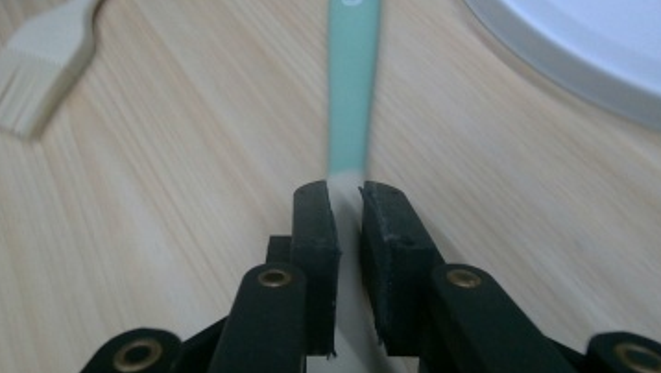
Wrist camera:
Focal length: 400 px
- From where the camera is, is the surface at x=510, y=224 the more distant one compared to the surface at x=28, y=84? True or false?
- False.
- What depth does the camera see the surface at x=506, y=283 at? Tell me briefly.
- About 10.8 cm.
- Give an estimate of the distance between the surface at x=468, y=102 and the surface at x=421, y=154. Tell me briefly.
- ~2.3 cm
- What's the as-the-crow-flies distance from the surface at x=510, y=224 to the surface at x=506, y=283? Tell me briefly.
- They're about 1.6 cm apart.
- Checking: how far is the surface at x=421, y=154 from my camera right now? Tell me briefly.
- Maybe 12.3 cm.
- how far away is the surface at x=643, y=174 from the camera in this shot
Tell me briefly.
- I'd say 11.4 cm.
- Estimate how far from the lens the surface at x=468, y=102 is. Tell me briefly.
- I'd say 12.7 cm.
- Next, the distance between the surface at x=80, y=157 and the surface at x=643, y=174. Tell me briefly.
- My estimate is 17.4 cm.
